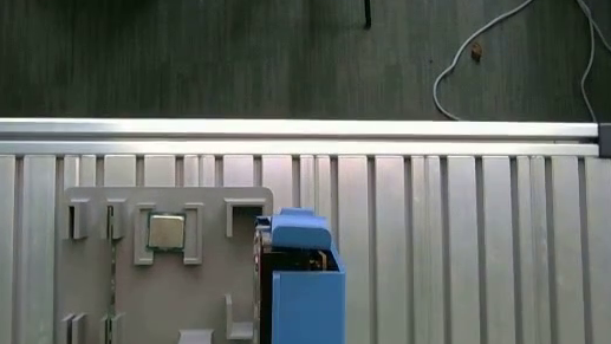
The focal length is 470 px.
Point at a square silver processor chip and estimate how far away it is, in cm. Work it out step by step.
Pixel: (166, 227)
Endpoints: (165, 249), (167, 214)
Span in the image = √((167 − 165)² + (249 − 214)²) = 35 px
True span ≈ 3.4 cm
Distance = focal length × true span / span in the image = 470 × 3.4 / 35 = 45.7 cm
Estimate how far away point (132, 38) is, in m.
1.277
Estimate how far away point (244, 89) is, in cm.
129.3
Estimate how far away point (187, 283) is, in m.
0.459
